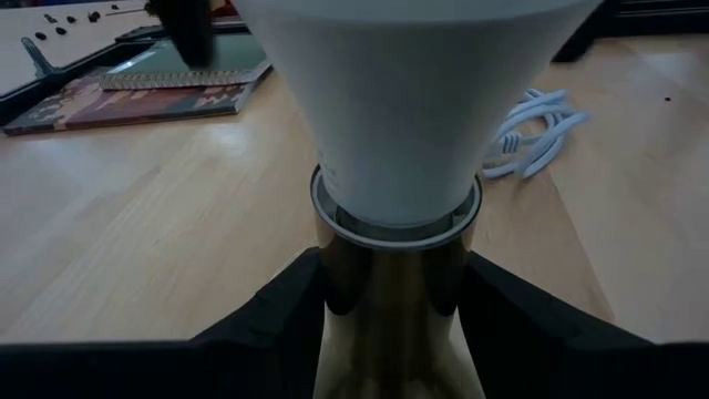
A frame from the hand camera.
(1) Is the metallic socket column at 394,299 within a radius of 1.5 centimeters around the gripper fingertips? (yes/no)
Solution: no
